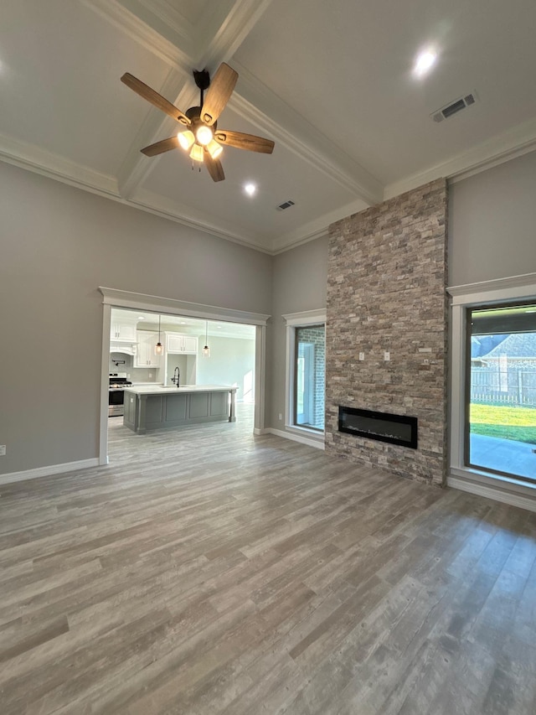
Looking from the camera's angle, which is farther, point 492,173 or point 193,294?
point 193,294

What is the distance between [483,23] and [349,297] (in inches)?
118

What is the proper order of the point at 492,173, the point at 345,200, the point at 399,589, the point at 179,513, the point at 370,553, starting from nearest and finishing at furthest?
the point at 399,589 → the point at 370,553 → the point at 179,513 → the point at 492,173 → the point at 345,200

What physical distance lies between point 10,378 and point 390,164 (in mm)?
5578

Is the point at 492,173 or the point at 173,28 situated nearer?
the point at 173,28

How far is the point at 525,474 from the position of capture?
10.8ft

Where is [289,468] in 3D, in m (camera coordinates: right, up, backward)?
(0.31, -1.61, -4.22)

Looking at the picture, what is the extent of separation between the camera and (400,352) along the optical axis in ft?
13.4

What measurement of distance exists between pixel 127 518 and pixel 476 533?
10.7ft

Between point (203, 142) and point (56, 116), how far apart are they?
6.90 feet

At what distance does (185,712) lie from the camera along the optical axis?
48.7 inches

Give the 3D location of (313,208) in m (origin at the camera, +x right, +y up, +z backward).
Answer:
(0.78, 2.54, -4.91)

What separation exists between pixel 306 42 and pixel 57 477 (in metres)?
5.31

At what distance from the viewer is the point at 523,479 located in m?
3.27

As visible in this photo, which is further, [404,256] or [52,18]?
[404,256]

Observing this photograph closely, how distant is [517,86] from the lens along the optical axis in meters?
2.74

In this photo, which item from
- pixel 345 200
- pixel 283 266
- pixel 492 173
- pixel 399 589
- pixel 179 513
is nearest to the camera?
pixel 399 589

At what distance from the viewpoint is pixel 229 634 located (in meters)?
1.60

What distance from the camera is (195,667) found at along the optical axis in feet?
4.69

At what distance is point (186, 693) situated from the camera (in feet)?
4.30

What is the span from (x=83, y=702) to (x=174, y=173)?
4935 millimetres

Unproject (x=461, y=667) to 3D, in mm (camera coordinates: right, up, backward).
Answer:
(980, -1566, -1460)

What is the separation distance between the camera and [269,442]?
5574 millimetres
